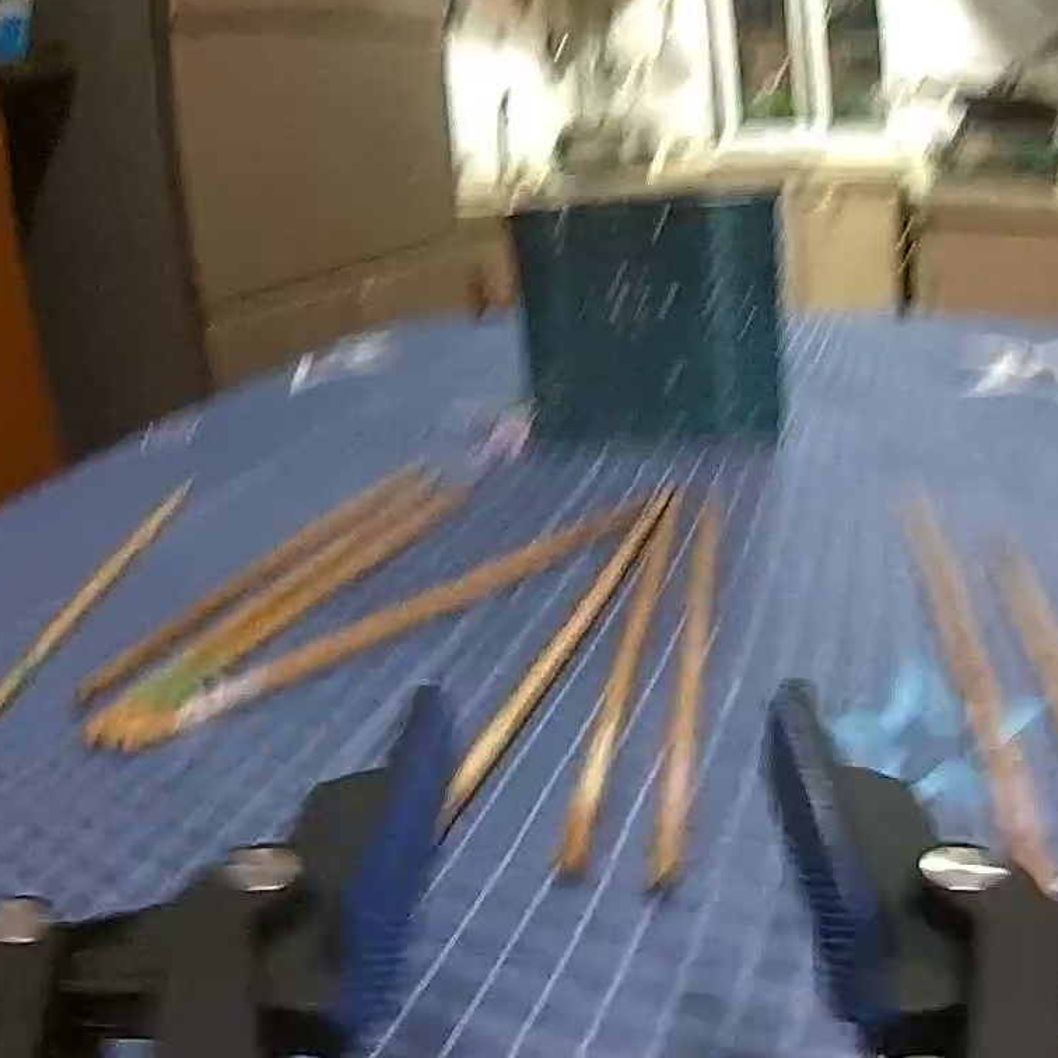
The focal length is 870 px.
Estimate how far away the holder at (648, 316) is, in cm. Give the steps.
Physical size: about 14.1 cm
Opposite edges: (521, 323), (783, 318)
Apparent size = sqrt((783 - 521)^2 + (323 - 318)^2) = 262 px
Depth = focal length * physical size / apparent size = 870 * 14.1 / 262 = 46.8 cm
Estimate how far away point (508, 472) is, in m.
0.45
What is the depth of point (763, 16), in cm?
315.4
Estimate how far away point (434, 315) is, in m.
1.29
